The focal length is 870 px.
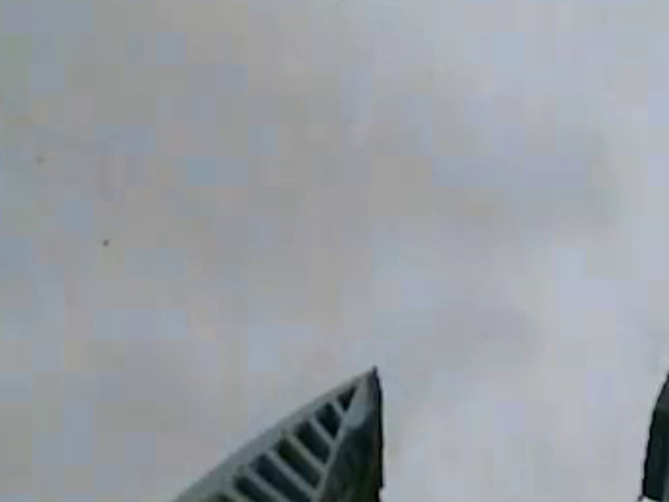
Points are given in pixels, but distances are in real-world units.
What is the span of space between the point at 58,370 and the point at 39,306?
0.46 inches

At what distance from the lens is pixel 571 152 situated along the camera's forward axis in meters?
0.161

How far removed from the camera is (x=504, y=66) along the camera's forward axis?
0.530 ft

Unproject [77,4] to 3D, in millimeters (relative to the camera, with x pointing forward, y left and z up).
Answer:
(161, 45, 44)

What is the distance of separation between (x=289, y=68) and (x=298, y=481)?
0.276 ft

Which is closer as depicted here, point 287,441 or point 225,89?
point 287,441

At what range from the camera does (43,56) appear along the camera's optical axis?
0.161 meters

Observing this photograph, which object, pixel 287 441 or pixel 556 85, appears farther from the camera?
pixel 556 85

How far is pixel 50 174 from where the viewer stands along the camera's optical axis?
160 mm

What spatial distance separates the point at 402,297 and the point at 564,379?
0.112 feet

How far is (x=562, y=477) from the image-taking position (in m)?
0.158

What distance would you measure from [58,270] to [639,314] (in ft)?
0.347

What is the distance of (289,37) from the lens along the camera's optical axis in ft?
0.529

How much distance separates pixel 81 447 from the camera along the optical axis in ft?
0.518

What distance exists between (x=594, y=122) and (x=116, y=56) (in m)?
0.089

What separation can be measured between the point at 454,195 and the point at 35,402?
0.082 m

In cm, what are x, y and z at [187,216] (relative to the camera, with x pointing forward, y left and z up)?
(16.0, 2.6, 0.6)

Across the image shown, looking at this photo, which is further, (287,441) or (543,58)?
(543,58)

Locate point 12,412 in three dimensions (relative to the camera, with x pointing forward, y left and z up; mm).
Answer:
(158, 55, -28)

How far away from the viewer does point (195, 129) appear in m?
0.160

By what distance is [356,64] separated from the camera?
16.1cm
